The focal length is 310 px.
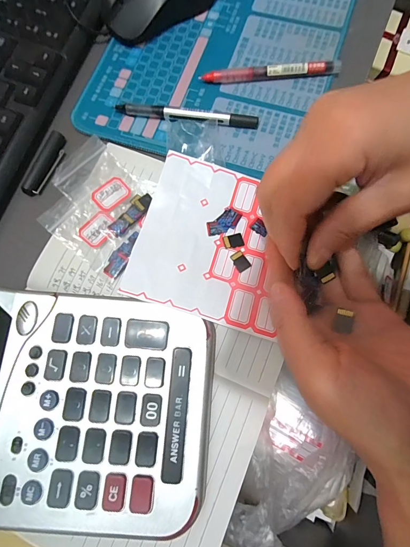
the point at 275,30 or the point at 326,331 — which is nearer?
the point at 326,331

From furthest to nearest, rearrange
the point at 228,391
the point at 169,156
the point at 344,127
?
the point at 169,156 → the point at 228,391 → the point at 344,127

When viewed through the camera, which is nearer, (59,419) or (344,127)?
(344,127)

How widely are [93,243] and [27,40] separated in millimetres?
203

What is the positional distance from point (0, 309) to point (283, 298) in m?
0.18

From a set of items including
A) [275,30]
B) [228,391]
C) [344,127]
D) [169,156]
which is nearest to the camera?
[344,127]

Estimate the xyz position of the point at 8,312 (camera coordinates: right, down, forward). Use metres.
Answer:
(-0.130, 0.025, 0.208)

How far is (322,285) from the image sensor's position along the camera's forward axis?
206 mm

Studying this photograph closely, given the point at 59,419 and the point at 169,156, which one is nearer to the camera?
the point at 59,419

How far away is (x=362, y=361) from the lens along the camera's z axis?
6.23 inches

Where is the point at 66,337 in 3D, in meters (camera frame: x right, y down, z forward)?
(-0.091, 0.042, 0.209)

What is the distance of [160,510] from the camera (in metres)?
0.19

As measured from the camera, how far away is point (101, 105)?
278mm

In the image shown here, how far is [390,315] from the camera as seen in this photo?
188mm

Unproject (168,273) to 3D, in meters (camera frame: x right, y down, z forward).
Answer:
(-0.026, 0.000, 0.224)

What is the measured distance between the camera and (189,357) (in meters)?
0.21

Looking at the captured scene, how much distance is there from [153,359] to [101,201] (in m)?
0.13

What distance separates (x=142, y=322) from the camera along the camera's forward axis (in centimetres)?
21.2

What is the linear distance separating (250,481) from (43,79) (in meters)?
0.39

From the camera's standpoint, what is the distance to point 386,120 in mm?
130

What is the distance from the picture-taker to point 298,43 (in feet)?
0.91

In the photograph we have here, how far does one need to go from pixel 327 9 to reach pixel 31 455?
1.401ft

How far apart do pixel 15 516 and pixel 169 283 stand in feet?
0.53
